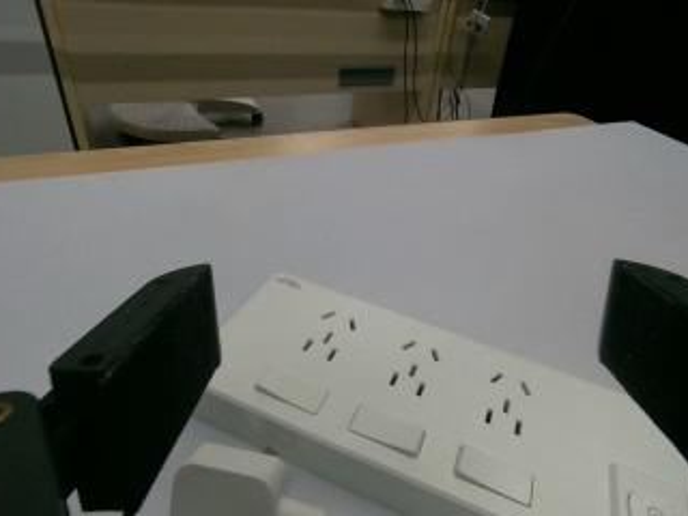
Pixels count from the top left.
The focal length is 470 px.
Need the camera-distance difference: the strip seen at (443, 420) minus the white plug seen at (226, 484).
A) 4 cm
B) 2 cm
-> A
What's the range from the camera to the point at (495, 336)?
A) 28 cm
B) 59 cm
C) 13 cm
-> A
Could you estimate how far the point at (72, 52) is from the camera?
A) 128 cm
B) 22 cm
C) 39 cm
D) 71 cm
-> A
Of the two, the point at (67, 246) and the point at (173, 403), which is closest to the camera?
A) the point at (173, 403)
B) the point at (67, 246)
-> A
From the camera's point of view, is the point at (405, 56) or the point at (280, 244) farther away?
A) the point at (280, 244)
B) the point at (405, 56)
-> B
